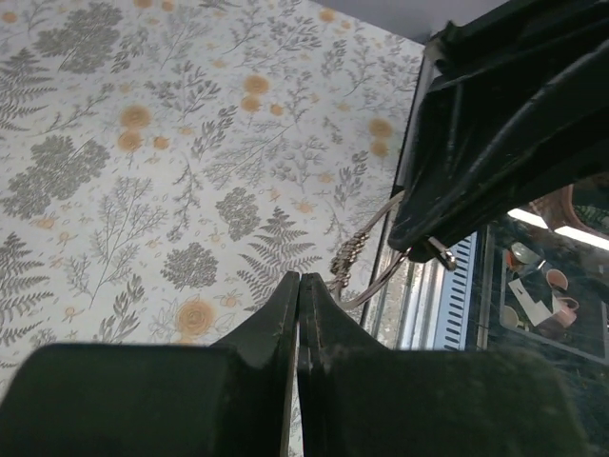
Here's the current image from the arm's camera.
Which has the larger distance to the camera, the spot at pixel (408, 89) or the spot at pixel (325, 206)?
spot at pixel (408, 89)
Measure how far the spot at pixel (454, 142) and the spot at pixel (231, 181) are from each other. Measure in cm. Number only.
36.3
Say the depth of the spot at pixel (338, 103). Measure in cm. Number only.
58.0
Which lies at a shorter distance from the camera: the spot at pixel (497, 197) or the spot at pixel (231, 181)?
spot at pixel (497, 197)
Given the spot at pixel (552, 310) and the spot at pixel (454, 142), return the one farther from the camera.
spot at pixel (552, 310)
